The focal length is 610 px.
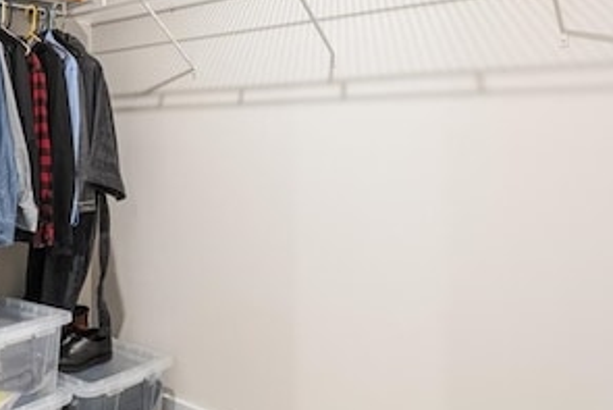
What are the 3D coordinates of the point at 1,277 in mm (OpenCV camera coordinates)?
(-1352, 312, 2704)

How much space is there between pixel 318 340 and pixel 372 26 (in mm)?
1120

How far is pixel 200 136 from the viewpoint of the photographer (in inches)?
98.2

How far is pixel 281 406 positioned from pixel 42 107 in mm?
1464

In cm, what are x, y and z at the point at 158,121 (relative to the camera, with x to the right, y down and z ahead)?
(-65, -37, 263)

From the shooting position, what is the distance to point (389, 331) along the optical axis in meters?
2.08

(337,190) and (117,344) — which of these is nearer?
(337,190)

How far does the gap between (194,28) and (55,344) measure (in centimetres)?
133

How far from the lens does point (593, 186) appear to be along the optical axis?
167 centimetres

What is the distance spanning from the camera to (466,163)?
186cm

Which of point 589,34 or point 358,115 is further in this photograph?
point 358,115

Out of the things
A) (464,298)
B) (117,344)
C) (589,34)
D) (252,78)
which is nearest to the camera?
(589,34)

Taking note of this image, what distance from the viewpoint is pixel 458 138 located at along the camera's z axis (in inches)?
73.4

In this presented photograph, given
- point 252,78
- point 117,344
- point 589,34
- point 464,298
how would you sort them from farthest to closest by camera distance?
1. point 117,344
2. point 252,78
3. point 464,298
4. point 589,34

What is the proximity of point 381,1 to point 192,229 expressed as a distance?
1229mm

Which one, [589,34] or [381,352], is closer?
[589,34]

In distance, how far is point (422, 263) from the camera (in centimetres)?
198

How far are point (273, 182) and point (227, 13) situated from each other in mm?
694

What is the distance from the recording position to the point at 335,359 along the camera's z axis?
87.3 inches

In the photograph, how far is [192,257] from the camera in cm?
259

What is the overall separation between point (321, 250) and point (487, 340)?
630 mm

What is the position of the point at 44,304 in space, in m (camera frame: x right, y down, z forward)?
(-1.07, 0.40, 2.50)

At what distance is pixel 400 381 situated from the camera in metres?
2.07
